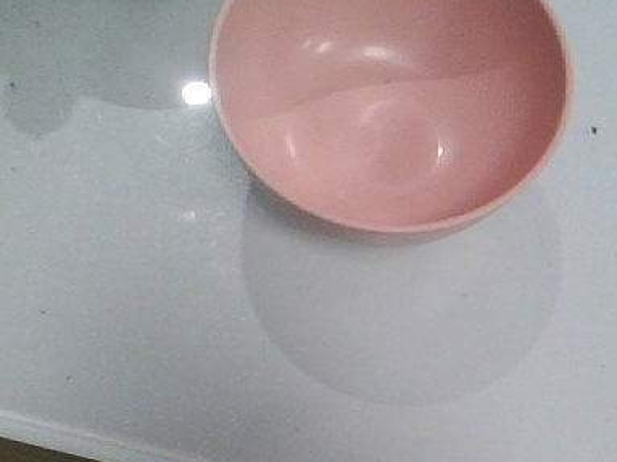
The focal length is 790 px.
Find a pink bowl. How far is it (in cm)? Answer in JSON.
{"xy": [390, 94], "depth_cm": 34.5}
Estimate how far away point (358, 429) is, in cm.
31.4
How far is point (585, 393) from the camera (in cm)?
32.3
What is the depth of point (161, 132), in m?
0.348
